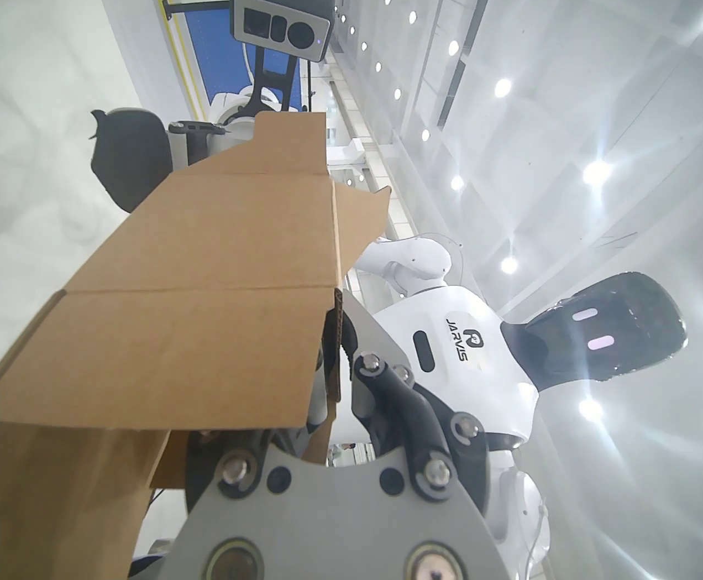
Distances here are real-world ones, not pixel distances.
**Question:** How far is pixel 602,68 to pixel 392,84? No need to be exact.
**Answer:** 4.17 meters

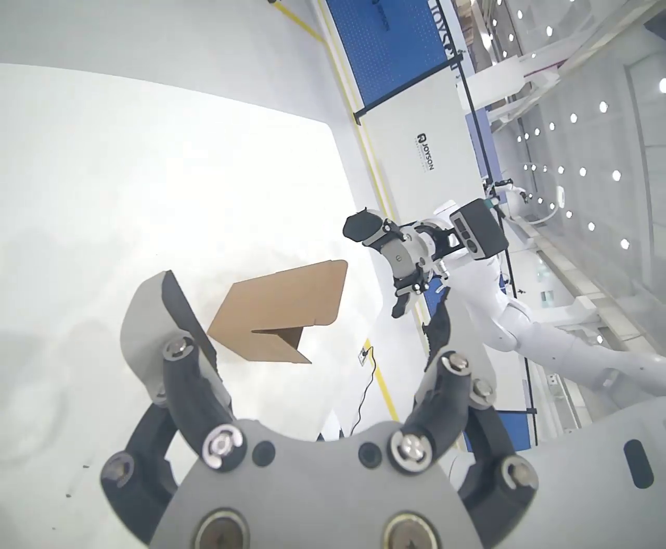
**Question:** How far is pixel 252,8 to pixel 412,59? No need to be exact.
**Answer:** 1.69 meters

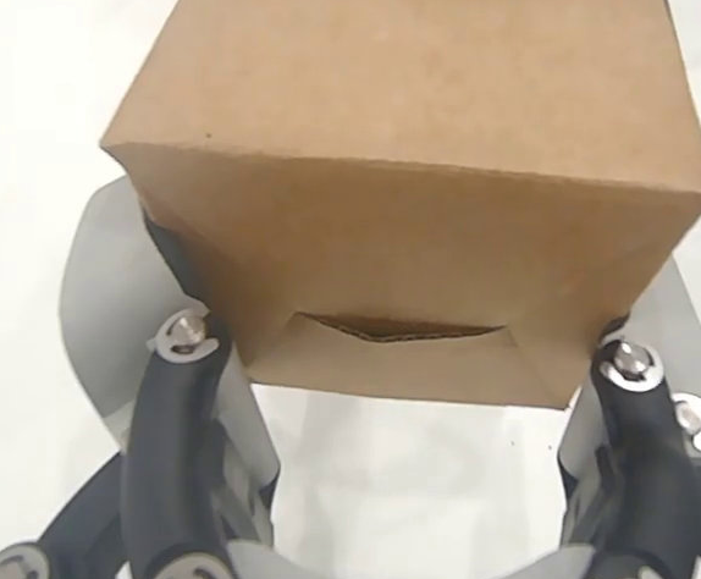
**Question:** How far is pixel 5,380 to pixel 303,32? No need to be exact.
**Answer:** 0.23 meters

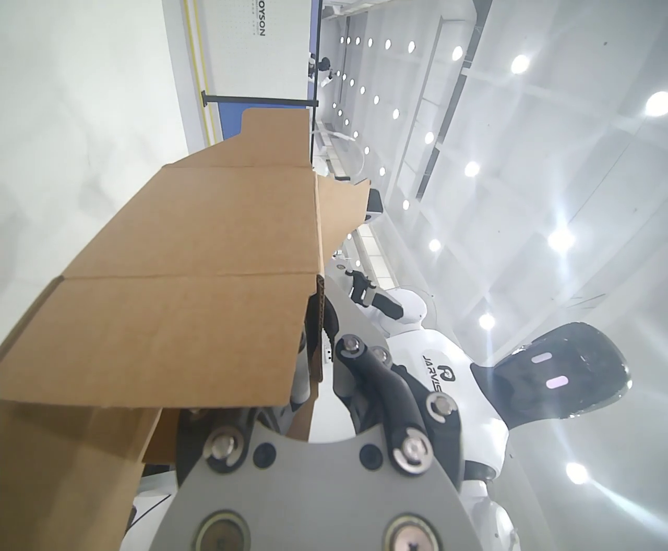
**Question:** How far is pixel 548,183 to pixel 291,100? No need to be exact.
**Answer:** 3.98 meters

